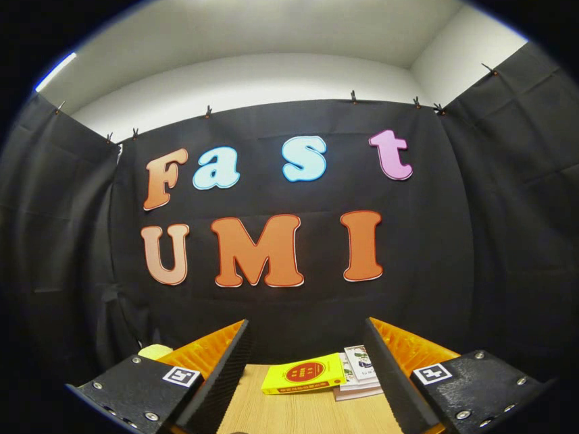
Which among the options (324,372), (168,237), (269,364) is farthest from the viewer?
(168,237)

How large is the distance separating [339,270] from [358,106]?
0.972 m

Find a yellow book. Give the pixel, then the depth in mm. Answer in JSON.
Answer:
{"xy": [304, 374], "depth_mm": 501}

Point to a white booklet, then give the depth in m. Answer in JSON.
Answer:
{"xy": [360, 368], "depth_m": 0.471}

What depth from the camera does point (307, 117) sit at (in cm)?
102.3

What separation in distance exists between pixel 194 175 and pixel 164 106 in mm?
923

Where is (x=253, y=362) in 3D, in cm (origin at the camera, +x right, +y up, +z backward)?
(-17.5, -72.1, -75.8)

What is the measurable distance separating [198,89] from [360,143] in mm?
1275

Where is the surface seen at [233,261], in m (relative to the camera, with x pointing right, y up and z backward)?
(-0.237, -0.210, -0.890)

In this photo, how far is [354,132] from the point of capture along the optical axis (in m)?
0.978

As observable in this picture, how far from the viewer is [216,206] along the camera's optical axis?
0.957 m

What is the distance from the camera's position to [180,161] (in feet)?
3.411

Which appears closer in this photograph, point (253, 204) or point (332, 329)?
point (332, 329)

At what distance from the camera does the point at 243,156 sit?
0.995 metres

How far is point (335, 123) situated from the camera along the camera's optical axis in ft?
3.285

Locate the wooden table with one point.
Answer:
(300, 418)

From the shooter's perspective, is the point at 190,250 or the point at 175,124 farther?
the point at 175,124

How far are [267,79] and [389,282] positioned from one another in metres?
1.582

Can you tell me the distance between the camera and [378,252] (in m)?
0.840

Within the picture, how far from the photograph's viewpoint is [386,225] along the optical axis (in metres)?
0.864
